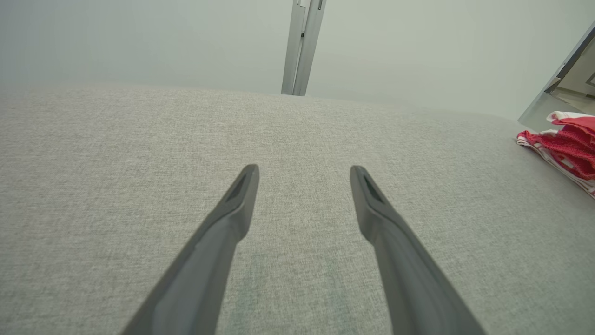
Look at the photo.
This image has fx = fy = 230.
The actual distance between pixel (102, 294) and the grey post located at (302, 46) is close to 621 millimetres.
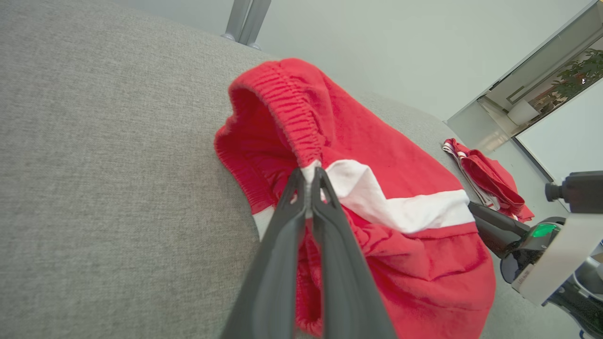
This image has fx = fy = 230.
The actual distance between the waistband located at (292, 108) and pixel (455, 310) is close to 177 millimetres.
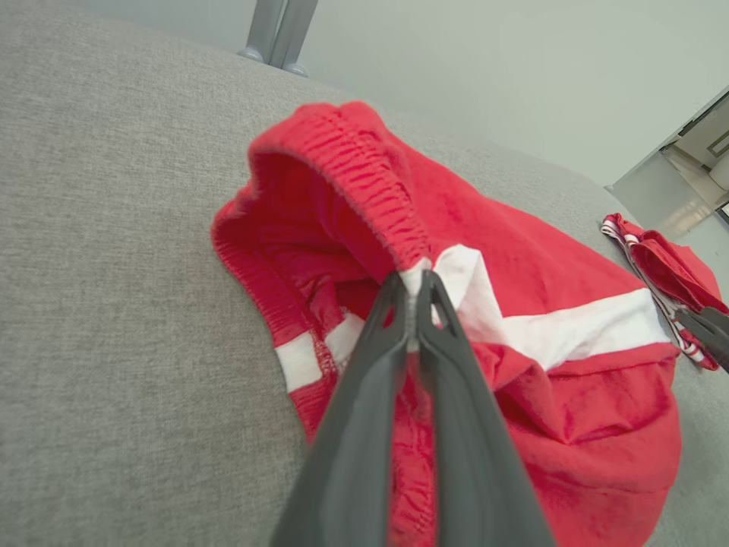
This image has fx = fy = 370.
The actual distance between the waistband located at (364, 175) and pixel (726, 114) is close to 4733 millimetres.
